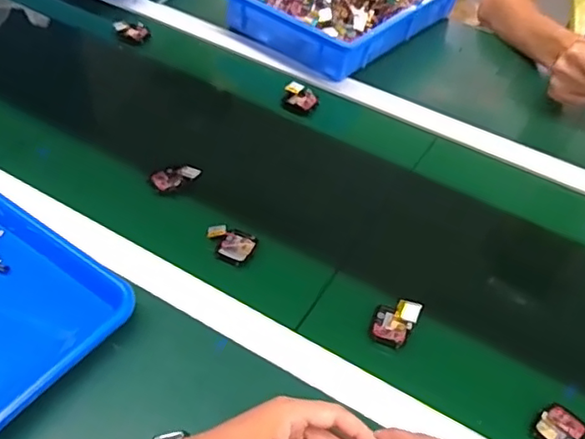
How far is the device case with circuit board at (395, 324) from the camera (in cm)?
57.8
